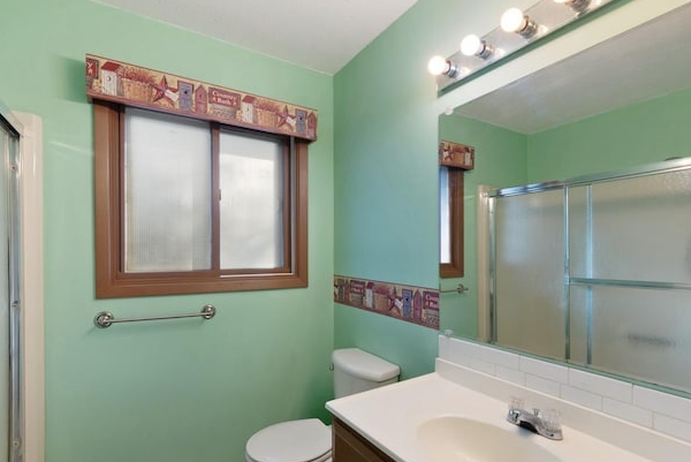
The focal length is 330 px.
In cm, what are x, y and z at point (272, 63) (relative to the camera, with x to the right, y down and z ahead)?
(-41, -95, 191)

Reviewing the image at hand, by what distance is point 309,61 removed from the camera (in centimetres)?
195

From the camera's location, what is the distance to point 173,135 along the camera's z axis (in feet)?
5.70

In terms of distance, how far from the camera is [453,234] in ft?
4.31

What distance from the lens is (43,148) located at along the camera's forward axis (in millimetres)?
1408

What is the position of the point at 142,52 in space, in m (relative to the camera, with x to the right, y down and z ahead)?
(-0.96, -0.84, 1.59)

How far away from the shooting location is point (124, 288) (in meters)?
1.55

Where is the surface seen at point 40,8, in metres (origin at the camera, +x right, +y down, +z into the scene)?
(-1.27, -0.93, 1.41)

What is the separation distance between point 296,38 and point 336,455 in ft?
6.09

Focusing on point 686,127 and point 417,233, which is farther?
point 417,233

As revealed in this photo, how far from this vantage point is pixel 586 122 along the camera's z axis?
36.6 inches

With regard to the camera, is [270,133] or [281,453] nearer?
[281,453]

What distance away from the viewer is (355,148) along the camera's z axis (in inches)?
73.9

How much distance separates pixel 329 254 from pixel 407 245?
2.25 feet

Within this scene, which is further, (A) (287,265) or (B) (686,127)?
(A) (287,265)

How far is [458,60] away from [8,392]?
6.81 feet

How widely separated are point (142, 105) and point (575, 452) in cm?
198

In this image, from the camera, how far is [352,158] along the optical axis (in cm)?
190

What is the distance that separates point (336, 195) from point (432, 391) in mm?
1243

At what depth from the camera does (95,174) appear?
1495 mm

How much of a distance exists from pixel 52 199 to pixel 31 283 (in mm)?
350
